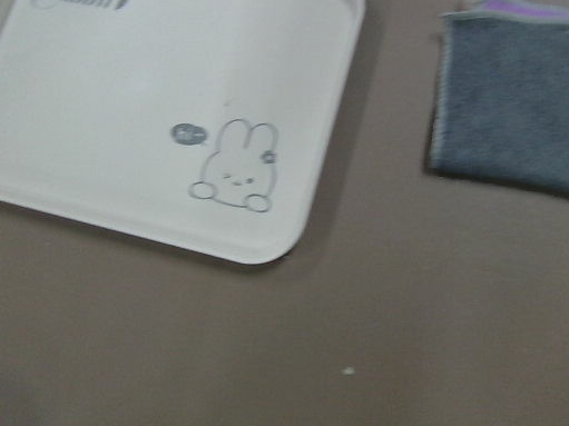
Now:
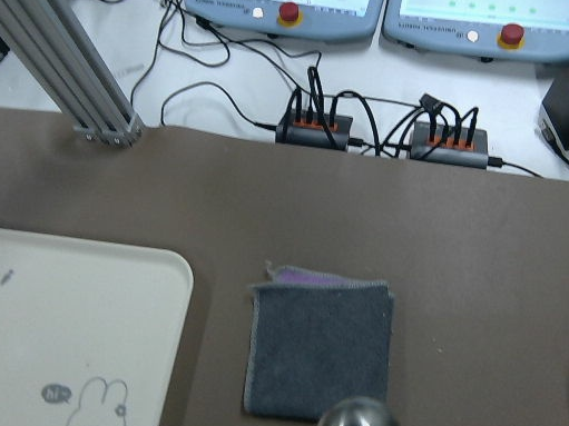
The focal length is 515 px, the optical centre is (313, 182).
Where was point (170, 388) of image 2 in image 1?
[331, 136]
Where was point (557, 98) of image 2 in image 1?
out of view
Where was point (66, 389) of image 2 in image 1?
[200, 130]
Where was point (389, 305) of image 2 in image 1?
out of view
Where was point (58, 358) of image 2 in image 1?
[190, 94]
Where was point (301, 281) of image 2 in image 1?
[512, 13]
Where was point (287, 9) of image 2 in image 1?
out of view
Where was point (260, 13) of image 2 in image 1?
out of view
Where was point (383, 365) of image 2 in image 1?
out of view
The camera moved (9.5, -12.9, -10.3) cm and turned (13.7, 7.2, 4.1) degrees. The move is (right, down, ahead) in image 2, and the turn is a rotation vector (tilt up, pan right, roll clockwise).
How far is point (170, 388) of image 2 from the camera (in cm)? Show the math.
Same point in image 1: (331, 136)
Lens distortion: small
With the camera's turn undone = (331, 136) rotated by (-13.7, -7.2, -4.1) degrees = (267, 261)
Disparity in y = 261 − 388 = -127 px
Pixels from centre = 261 − 182 = 79 px
Depth = (focal length × move down − pixels from centre × move ahead) / disparity = (515 × (-12.9) − 79 × (-10.3)) / (-127) = (-6643.5 − (-813.7)) / (-127) = -5829.8 / (-127) = 45.9 cm
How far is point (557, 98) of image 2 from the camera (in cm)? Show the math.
Same point in image 1: out of view, so can't triangulate
Depth ≈ 65.9 cm
